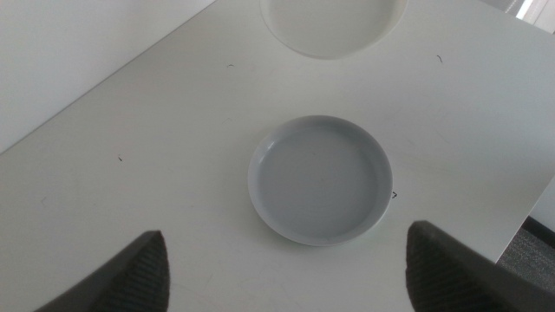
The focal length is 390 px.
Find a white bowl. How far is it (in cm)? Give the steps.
Position in the image: (334, 27)
Endpoints: (270, 29), (391, 29)
Size in pixels = 391 − 270 = 121 px
Physical size ≈ 15.8 cm
Distance from the camera = focal length × physical size ÷ size in pixels = 390 × 15.8 ÷ 121 = 50.9 cm
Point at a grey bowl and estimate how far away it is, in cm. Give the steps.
Position in the image: (320, 178)
Endpoints: (262, 219), (378, 142)
Size in pixels = √((378 − 262)² + (219 − 142)²) = 139 px
Physical size ≈ 18.0 cm
Distance from the camera = focal length × physical size ÷ size in pixels = 390 × 18.0 ÷ 139 = 50.5 cm
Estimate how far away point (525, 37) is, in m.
0.633
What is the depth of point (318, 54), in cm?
52.5
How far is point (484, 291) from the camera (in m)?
0.080
